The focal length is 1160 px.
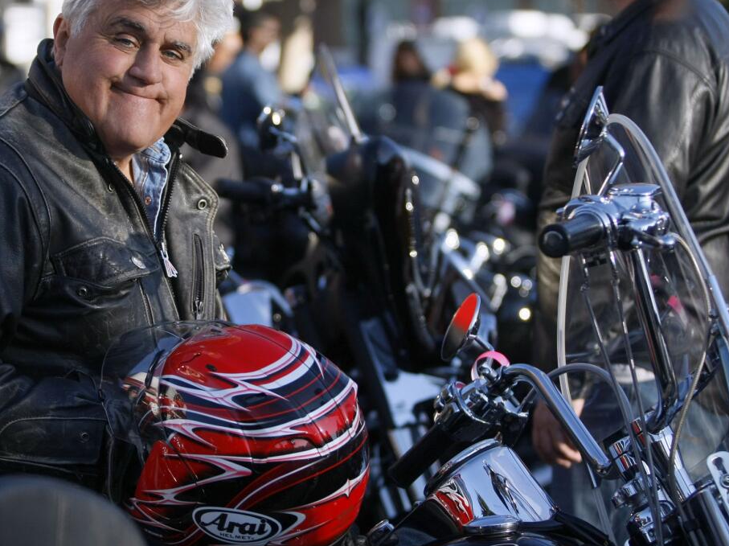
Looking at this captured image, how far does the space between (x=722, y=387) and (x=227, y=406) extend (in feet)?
2.43

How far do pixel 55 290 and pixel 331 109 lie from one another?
2.64 metres

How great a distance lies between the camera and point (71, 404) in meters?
1.93

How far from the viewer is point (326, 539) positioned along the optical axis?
186 cm

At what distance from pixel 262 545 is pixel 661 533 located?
2.01 ft

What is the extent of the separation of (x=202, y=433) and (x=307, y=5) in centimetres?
1169

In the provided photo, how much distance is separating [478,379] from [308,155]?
8.36 feet

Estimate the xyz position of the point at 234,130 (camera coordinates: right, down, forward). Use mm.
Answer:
(-888, -970, 7884)

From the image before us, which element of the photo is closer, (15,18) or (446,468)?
(446,468)

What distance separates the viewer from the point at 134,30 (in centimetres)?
218

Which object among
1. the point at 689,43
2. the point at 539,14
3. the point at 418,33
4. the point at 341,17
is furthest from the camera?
the point at 539,14

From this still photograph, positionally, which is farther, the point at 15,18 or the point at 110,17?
the point at 15,18

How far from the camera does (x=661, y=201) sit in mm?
1847

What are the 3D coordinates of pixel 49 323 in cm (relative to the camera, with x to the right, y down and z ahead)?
(-56, 9, 206)

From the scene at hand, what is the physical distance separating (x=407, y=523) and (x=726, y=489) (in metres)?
0.60

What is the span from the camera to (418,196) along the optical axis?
11.3 ft

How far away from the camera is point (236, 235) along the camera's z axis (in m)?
6.06

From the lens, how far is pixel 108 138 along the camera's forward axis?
86.1 inches

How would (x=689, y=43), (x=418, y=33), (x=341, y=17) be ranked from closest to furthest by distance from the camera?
(x=689, y=43), (x=341, y=17), (x=418, y=33)

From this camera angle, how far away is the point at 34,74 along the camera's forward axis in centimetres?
219

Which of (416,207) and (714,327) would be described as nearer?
(714,327)

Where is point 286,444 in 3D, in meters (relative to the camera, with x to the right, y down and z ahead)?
(-0.12, 0.26, 1.78)

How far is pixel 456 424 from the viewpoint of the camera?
2063 mm
